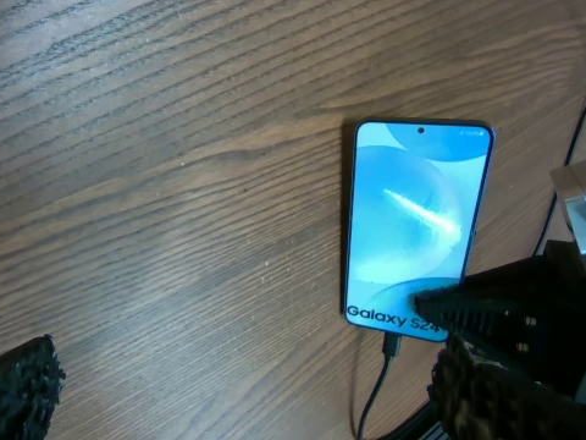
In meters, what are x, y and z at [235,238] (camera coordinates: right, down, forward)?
(-0.034, 0.011, 0.230)

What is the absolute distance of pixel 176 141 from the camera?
0.190 metres

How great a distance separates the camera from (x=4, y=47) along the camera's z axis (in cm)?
13.8

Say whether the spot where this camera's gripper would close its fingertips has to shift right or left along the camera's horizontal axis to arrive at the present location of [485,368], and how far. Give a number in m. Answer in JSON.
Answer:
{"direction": "right", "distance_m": 0.050}

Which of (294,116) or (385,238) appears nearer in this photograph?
(294,116)

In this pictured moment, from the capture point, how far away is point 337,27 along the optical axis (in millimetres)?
226

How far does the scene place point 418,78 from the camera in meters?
0.279

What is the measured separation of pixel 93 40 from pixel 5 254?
0.323 feet

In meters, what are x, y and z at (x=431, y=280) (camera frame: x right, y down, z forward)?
(0.092, 0.040, 0.274)

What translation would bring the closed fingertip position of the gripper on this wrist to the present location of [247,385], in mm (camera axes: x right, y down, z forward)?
(-22, 82, 182)

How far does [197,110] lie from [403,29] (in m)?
0.149

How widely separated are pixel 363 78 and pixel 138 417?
24.7 centimetres

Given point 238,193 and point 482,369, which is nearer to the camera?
point 482,369

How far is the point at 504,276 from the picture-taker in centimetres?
26.6

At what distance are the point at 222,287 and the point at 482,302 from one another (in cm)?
16.1

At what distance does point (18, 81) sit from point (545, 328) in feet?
0.965

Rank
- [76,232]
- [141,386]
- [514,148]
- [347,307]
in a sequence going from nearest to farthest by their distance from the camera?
[76,232] → [141,386] → [347,307] → [514,148]

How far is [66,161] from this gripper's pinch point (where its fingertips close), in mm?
127

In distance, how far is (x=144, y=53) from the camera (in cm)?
16.9

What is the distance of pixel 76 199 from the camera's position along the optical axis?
171 mm

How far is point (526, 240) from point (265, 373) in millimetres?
349

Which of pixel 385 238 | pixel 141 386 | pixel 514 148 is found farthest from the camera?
pixel 514 148

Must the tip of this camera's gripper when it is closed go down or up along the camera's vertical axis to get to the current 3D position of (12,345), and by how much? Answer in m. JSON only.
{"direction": "down", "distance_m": 0.025}

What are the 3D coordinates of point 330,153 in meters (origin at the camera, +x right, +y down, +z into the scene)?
(0.023, -0.042, 0.253)

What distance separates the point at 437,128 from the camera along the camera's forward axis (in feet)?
0.759

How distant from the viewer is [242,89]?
0.666 ft

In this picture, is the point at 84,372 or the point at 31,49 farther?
the point at 84,372
